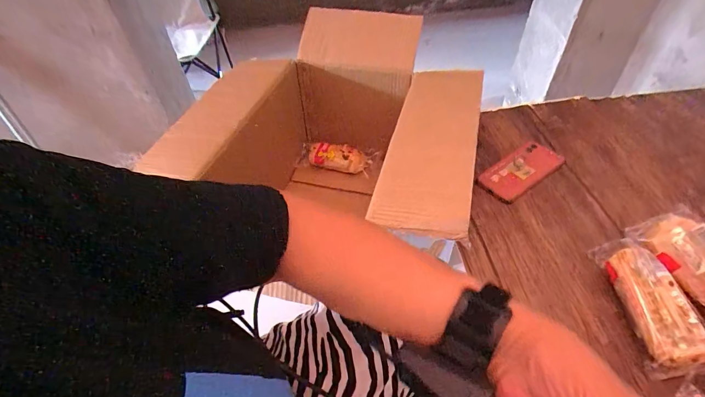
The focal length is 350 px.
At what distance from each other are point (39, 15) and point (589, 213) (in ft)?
4.396

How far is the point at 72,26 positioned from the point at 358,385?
45.86 inches

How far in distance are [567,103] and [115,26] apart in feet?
3.870

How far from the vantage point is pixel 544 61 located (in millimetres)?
1230

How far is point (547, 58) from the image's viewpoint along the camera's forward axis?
120.9 centimetres

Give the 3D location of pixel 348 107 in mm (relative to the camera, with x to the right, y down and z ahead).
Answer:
(-10, -216, 839)

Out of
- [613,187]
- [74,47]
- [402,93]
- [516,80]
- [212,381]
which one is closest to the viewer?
[212,381]

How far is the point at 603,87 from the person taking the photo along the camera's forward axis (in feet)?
3.801

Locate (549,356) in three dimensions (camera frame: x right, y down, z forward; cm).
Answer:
(12.8, 10.3, 23.0)

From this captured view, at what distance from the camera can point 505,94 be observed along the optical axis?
1.427 metres

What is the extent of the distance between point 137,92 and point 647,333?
1.299 m

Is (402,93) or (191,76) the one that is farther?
(191,76)

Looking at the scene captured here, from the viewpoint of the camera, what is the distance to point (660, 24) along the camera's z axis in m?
0.991

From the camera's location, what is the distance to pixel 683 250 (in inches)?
18.17

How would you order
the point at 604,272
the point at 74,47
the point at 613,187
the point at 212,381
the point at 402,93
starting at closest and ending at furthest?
the point at 212,381, the point at 604,272, the point at 613,187, the point at 402,93, the point at 74,47

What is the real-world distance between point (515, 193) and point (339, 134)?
45.6 centimetres

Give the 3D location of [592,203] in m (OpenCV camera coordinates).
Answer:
(0.395, 0.009, 0.582)

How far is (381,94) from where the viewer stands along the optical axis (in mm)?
796

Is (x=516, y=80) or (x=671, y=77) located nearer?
(x=671, y=77)

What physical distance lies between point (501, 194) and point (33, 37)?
1.234 metres

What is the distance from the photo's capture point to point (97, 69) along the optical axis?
103.4cm

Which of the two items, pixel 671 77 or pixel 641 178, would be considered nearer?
pixel 641 178

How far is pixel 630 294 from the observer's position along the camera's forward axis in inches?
17.53
